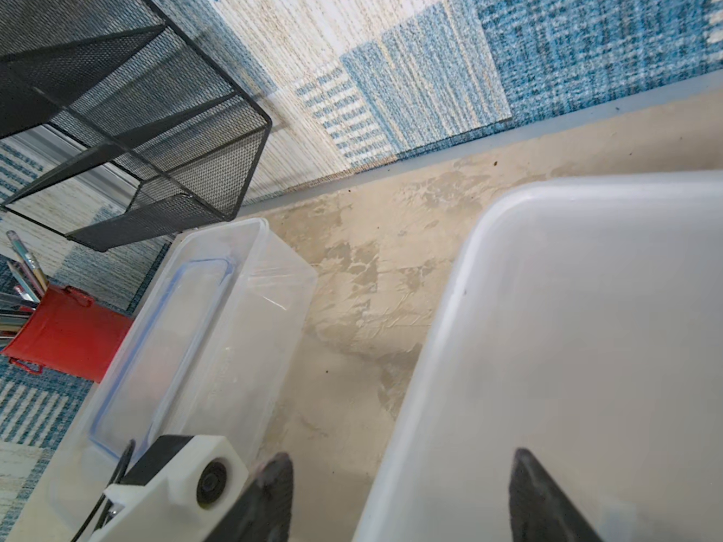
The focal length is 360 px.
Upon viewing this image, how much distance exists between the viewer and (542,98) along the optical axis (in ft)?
1.053

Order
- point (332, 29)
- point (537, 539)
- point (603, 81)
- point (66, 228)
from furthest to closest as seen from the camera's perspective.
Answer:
1. point (66, 228)
2. point (332, 29)
3. point (603, 81)
4. point (537, 539)

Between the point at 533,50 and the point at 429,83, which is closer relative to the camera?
the point at 533,50

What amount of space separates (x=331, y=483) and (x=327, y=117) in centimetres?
34.5

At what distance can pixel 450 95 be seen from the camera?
0.351m

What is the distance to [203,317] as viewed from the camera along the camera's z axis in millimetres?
492

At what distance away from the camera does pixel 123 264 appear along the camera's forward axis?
716 mm

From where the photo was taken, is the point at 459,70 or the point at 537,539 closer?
the point at 537,539

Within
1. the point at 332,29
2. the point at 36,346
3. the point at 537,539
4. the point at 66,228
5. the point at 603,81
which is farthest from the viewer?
the point at 66,228

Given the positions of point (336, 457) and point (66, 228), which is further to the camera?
point (66, 228)

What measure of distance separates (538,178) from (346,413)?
231mm

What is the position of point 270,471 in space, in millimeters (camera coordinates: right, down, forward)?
(-20, 43, 88)

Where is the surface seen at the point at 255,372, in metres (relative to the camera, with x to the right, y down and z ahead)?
(-0.090, 0.082, 0.332)

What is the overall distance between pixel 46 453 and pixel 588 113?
843 millimetres

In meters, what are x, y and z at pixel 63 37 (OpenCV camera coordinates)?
(-0.329, -0.243, 0.448)

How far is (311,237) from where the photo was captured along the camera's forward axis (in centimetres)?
43.9

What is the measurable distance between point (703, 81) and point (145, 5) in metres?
0.455

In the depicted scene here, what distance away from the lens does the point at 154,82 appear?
0.472m

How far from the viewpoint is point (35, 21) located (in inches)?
17.50

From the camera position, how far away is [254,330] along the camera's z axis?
0.332 meters

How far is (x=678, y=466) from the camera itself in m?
0.157

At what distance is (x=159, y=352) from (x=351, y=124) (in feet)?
1.194

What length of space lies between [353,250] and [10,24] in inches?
18.15
